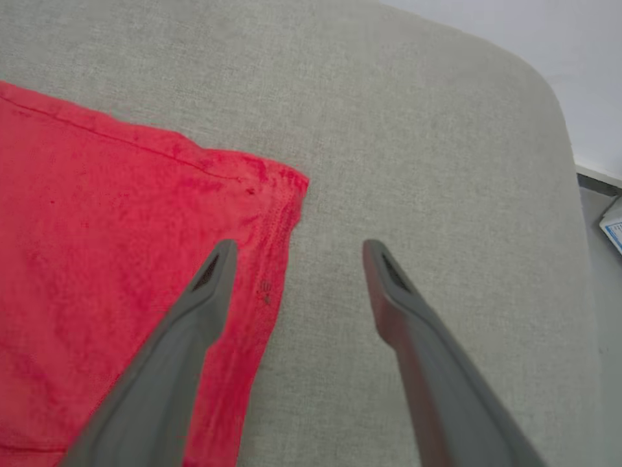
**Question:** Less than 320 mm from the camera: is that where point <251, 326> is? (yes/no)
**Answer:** yes

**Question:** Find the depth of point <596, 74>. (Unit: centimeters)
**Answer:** The depth is 51.7 cm.

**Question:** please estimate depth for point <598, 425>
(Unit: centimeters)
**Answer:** Roughly 22.6 cm from the viewpoint.

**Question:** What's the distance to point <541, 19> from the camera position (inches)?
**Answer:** The depth is 18.0 in.

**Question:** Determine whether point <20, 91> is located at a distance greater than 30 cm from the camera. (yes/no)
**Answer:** no

